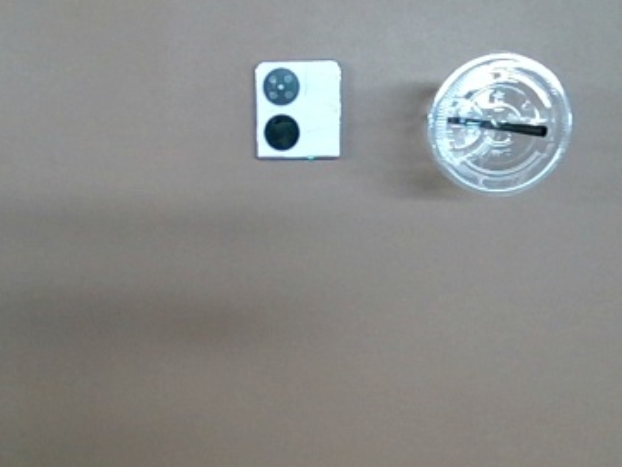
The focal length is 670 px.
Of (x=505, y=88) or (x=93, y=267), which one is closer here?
(x=505, y=88)

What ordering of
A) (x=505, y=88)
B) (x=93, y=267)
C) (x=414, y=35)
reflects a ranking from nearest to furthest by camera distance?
(x=505, y=88) < (x=414, y=35) < (x=93, y=267)

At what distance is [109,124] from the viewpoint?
0.608m

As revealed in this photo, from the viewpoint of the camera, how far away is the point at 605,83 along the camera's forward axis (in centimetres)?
59.6

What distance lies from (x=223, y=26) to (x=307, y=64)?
0.270 ft

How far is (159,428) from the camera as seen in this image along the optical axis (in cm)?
65.9

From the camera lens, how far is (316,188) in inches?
24.23

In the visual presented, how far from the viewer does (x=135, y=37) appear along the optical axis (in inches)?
23.39

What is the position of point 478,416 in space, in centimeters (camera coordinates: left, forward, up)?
(-16.2, 65.1, -17.8)

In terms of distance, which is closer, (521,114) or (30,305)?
(521,114)

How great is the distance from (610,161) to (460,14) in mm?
188

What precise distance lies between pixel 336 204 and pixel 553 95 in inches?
8.70

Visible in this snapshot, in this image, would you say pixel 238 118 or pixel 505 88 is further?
pixel 238 118

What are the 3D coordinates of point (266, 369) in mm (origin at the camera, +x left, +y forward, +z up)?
(44, 646, -132)

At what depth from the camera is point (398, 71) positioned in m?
0.596

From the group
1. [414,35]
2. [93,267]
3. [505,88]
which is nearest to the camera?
[505,88]

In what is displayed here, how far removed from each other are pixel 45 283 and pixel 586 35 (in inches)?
21.47

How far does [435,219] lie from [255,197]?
0.166 meters

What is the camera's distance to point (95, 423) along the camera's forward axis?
659 millimetres

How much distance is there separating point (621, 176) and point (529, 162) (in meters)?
0.190

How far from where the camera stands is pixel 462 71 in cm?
46.8

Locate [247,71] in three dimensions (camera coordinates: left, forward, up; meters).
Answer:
(0.057, 0.598, 0.145)

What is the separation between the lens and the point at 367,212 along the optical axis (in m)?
0.619
